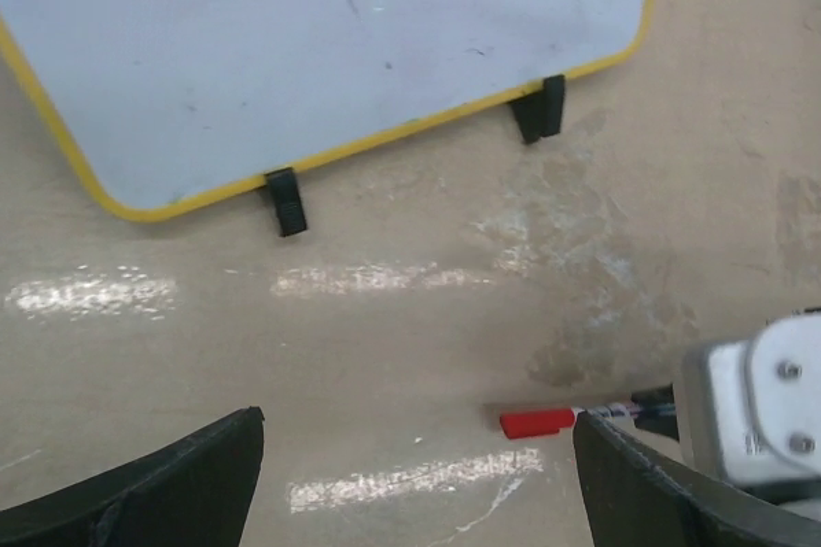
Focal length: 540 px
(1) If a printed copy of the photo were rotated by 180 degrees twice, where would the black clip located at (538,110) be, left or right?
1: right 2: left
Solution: 1
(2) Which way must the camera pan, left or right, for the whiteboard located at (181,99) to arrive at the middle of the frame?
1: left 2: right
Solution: 1
